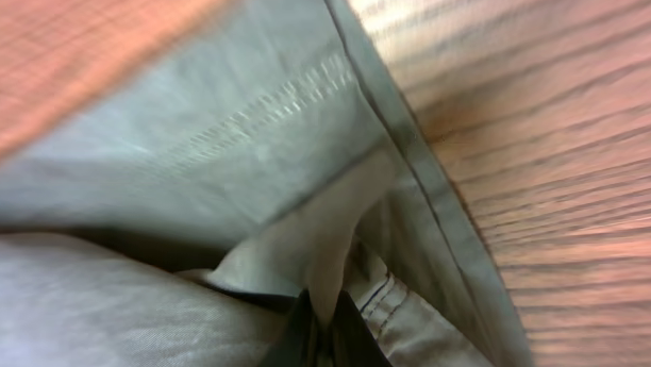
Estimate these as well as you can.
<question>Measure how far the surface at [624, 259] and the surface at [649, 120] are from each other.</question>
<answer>48 millimetres.</answer>
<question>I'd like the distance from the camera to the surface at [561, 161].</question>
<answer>116 millimetres.</answer>
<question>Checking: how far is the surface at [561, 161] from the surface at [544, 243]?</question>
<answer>30 millimetres.</answer>
